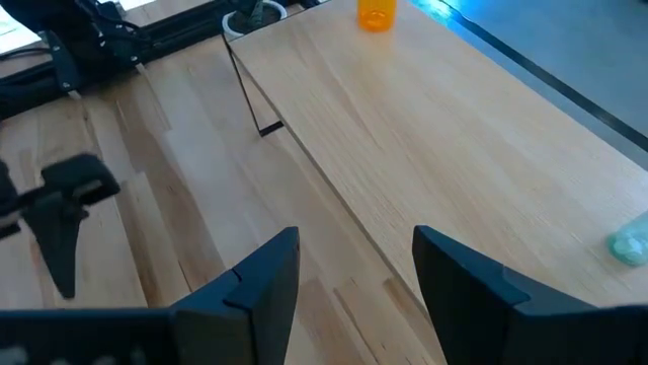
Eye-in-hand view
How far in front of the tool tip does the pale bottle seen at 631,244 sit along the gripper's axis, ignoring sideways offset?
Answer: 75 mm.
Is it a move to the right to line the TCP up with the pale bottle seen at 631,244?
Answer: Yep.
